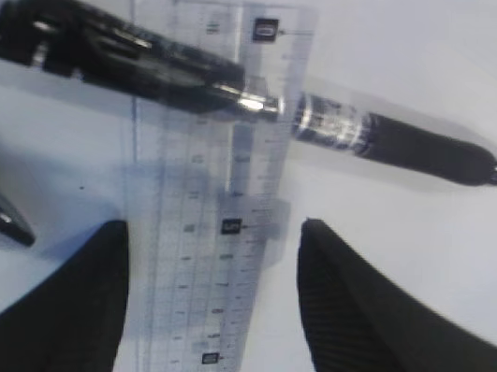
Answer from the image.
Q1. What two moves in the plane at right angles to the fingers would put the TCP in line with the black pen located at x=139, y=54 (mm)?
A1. left by 15, then up by 54

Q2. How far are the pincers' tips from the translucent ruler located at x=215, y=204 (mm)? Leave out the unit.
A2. 14

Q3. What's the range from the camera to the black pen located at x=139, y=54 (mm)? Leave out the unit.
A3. 92

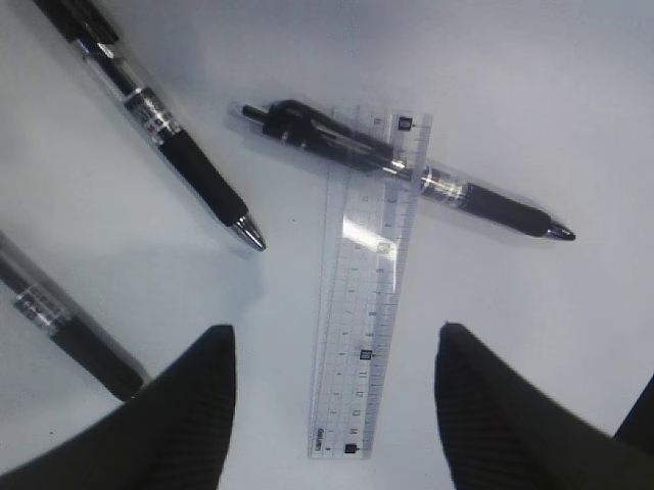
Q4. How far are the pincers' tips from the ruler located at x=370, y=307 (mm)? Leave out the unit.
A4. 96

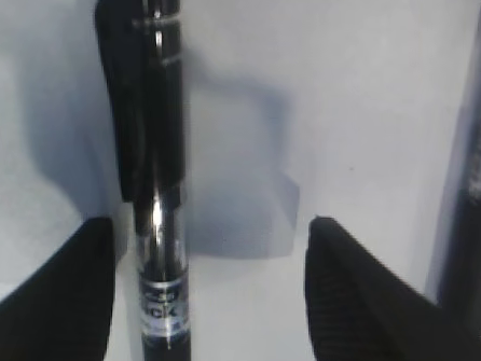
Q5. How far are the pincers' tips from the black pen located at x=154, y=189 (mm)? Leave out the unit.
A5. 23

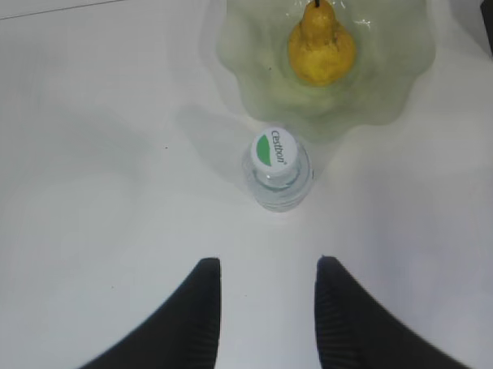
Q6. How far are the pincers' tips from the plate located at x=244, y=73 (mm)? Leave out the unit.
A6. 342

